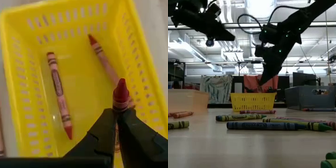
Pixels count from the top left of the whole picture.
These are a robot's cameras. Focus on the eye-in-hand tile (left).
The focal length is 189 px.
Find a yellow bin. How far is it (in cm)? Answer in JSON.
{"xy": [23, 25], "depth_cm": 16.8}
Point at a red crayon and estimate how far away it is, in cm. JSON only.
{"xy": [120, 94], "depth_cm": 9.5}
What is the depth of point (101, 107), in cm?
19.4
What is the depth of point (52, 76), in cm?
19.2
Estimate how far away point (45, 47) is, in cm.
20.2
